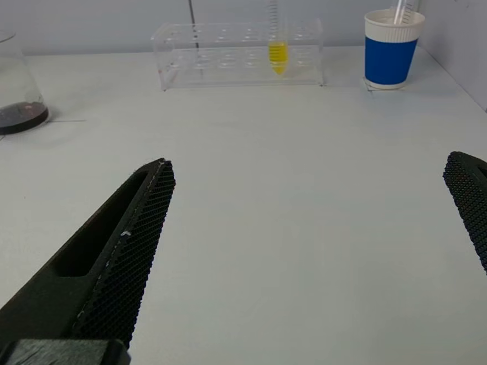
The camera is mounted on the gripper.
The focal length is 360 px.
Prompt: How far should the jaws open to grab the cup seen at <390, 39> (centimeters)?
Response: Something like 6.3cm.

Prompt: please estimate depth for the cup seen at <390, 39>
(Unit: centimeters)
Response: About 45.3cm.

